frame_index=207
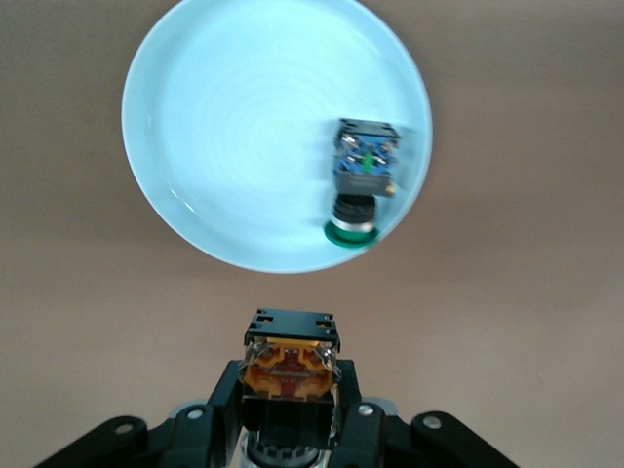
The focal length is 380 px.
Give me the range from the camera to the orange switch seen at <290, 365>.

about 13.2 cm

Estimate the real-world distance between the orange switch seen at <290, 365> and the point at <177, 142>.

about 17.3 cm

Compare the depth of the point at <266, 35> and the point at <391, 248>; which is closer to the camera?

the point at <266, 35>

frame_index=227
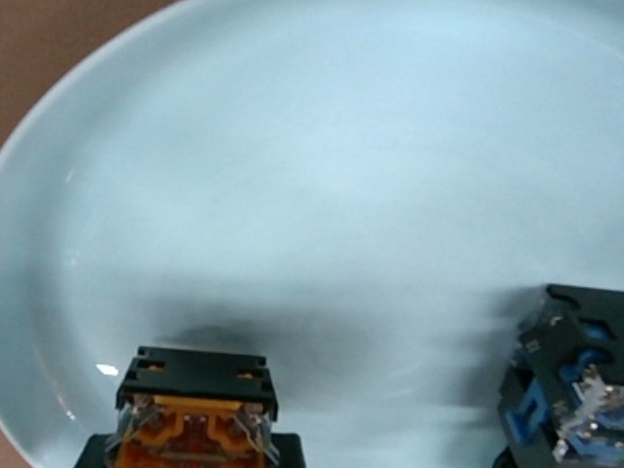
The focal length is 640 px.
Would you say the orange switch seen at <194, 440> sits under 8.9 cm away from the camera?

no

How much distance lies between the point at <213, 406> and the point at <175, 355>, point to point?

about 2.4 cm

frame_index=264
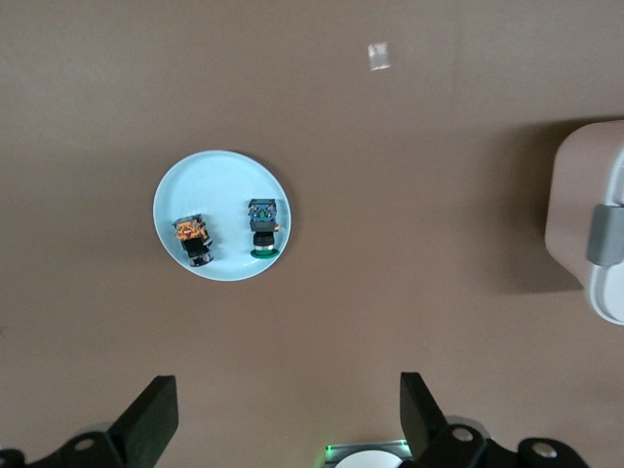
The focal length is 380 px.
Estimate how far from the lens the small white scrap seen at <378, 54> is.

about 45.6 cm

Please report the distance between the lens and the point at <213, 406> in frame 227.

about 13.0 cm

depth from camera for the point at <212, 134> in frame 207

about 24.0 cm

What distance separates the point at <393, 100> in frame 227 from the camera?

about 12.3 cm

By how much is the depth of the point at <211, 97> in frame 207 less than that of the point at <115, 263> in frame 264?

32.5 cm

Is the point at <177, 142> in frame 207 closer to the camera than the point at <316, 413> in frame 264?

yes

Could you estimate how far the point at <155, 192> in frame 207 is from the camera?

about 24.8 cm

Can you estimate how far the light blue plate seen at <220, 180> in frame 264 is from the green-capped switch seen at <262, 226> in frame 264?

about 8.5 cm

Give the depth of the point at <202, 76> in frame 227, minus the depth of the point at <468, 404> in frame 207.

-30.1 cm

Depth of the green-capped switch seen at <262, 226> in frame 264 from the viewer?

about 50.3 cm

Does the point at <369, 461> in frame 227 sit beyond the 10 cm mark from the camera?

yes

